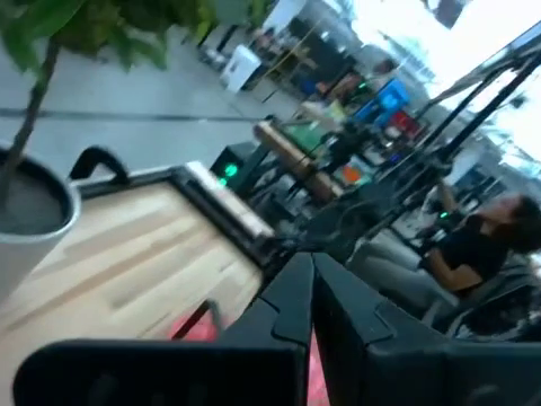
1. Would you say point column 325, row 34 is behind point column 239, row 280, depth-wise, from the camera's view? Answer yes or no.
yes
2. Point column 408, row 35 — depth, in centimeters?
455.2 cm
3. Next: depth of point column 176, row 258 minus depth of point column 26, row 312. I need it in centimeters.
22.9 cm
4. Is it the case that point column 74, row 178 lies farther from the camera than point column 228, row 228? Answer yes or no.
no
5. I need the actual distance from point column 26, row 312 to point column 325, row 34, not the on-screen one. I need it in centimeters.
527.5 cm
6. What's the as-the-crow-flies distance from point column 74, row 178 to point column 228, row 228, in centimeters?
30.9 cm
